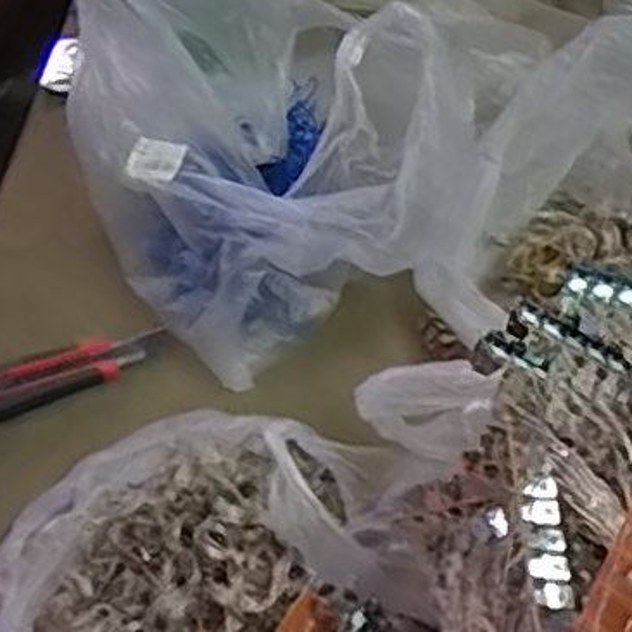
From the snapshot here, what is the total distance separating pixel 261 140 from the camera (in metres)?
0.65

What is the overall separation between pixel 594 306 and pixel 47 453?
368mm

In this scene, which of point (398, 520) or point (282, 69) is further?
point (282, 69)

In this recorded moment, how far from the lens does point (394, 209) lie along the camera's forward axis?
54.9cm

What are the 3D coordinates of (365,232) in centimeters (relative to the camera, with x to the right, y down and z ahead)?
(2.7, -4.7, 53.8)

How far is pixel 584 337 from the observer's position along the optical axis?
1.165ft

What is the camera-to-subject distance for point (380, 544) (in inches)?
18.85

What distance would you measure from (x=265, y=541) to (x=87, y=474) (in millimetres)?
125

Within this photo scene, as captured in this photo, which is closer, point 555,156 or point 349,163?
point 349,163

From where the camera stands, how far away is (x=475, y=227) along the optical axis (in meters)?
0.64

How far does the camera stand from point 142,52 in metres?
0.64

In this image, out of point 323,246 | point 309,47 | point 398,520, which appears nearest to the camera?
point 398,520

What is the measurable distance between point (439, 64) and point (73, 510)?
0.32m

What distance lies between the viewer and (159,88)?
647mm

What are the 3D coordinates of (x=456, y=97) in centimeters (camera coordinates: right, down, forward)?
(8.4, -13.0, 57.0)

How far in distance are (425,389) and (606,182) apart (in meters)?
0.28

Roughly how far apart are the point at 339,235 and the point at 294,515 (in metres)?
0.17

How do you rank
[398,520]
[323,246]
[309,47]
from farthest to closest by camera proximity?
[309,47] > [323,246] > [398,520]

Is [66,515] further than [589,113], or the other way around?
[589,113]

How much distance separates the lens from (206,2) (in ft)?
2.12

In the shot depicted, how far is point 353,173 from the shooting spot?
572mm

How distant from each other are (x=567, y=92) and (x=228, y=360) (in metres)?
0.29

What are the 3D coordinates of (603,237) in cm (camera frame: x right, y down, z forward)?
(19.2, -5.3, 64.3)
